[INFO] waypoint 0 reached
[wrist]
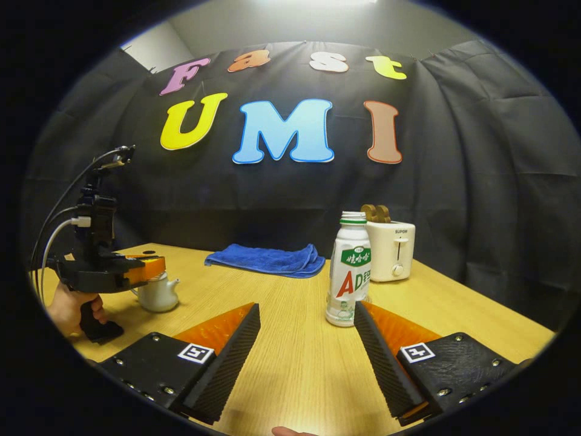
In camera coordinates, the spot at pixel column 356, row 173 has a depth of 631 mm.
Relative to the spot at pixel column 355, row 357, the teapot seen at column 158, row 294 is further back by 74 mm.
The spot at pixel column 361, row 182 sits 635 mm from the camera.
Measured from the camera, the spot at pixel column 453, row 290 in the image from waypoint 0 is 309 mm away.
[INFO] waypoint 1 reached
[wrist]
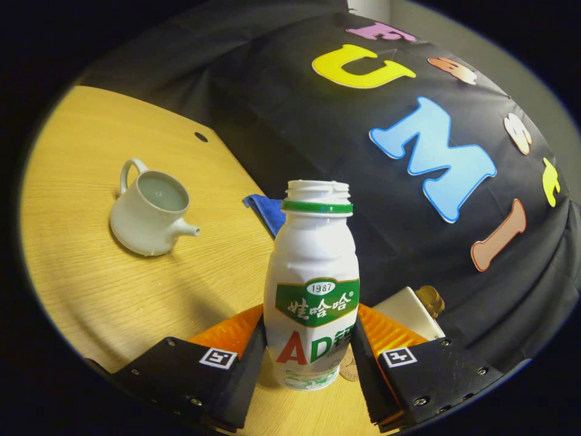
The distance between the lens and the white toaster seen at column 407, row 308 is 339 mm.
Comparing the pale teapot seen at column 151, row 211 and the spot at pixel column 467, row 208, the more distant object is the spot at pixel column 467, row 208.
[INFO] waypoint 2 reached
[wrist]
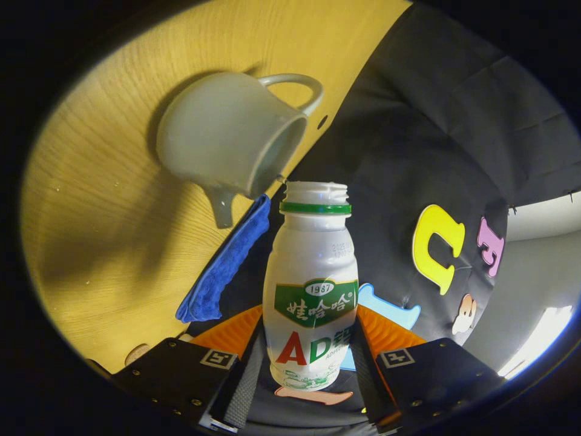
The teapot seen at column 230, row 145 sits 80 mm from the camera.
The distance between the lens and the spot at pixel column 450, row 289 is 497 mm.
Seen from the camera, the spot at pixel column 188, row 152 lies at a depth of 85 mm.
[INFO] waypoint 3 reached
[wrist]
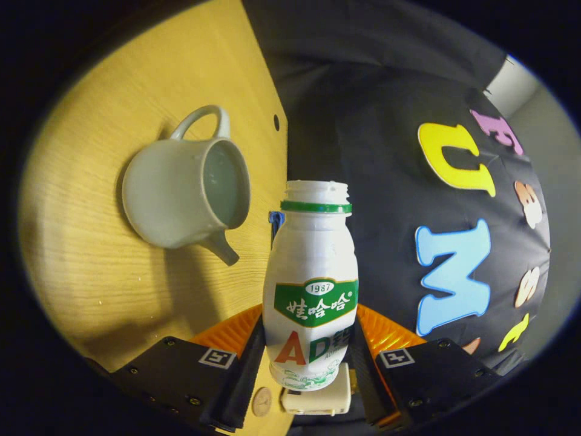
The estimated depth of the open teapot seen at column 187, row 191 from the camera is 86 mm.
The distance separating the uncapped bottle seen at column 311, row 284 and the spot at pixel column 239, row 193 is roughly 87 mm.
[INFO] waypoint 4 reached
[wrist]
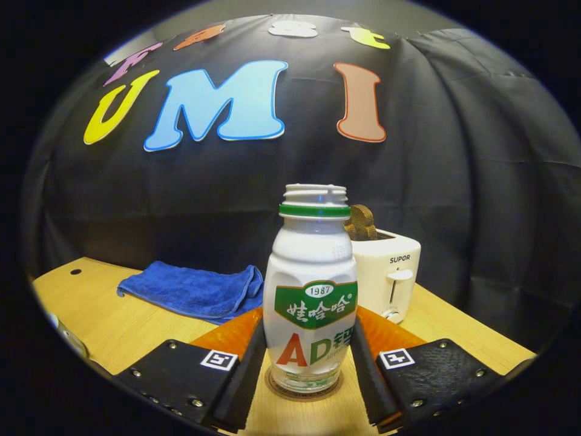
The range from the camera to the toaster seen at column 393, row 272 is 208 mm.
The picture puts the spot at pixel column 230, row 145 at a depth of 390 mm.
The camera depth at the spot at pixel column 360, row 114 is 416 mm.
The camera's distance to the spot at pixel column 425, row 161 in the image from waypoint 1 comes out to 414 mm.
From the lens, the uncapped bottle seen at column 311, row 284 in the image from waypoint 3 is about 83 mm away.
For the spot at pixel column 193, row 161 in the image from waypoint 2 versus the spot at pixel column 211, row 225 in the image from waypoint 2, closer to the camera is the spot at pixel column 193, row 161 in the image from waypoint 2.
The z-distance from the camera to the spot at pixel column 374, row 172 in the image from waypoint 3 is 500 mm.
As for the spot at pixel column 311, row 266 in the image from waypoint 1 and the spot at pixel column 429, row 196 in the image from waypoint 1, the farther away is the spot at pixel column 429, row 196 in the image from waypoint 1.
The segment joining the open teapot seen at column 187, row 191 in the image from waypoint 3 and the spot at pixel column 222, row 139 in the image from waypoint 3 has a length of 44 mm.
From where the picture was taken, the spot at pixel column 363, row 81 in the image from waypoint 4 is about 402 mm away.
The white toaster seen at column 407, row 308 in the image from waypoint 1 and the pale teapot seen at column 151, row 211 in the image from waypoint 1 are 501 mm apart.
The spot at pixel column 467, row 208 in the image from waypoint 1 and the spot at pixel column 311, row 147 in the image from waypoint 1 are 514 mm apart.
